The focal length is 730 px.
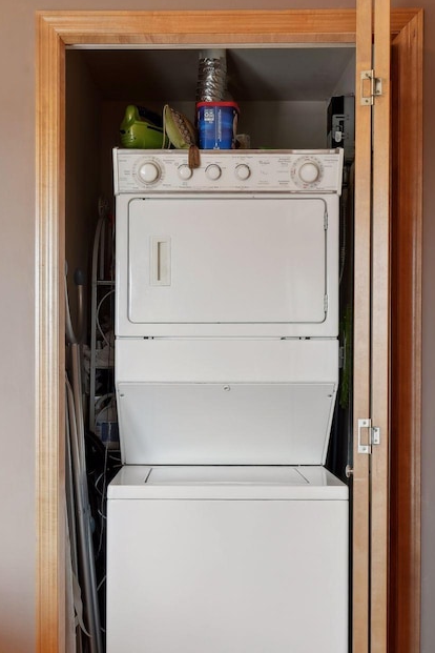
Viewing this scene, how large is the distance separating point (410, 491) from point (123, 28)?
1.51 m

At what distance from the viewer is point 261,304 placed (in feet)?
7.81

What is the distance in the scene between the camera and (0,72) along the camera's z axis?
205 centimetres

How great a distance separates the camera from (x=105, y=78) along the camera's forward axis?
3058 millimetres

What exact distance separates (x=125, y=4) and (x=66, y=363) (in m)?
1.11

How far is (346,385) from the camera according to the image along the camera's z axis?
8.67 ft

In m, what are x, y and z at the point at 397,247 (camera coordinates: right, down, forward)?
(0.51, -0.22, 2.10)

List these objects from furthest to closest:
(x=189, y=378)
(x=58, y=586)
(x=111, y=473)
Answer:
(x=111, y=473) → (x=189, y=378) → (x=58, y=586)

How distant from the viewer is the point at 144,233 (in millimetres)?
2394

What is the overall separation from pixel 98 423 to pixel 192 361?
724mm

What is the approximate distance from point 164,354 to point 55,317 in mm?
455

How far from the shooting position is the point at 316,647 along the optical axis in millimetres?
2107

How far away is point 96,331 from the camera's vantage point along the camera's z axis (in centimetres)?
294

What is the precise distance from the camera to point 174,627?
2.10 meters

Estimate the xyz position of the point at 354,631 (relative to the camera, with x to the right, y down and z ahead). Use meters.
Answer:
(0.33, 0.72, 1.68)

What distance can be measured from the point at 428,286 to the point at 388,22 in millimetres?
699

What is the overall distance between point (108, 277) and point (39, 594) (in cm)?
145

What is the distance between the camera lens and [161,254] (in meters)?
2.39

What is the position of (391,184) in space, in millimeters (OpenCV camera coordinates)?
(502, -407, 2153)

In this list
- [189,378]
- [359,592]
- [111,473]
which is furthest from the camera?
[111,473]

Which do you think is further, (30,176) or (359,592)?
(30,176)

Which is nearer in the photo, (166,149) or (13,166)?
(13,166)
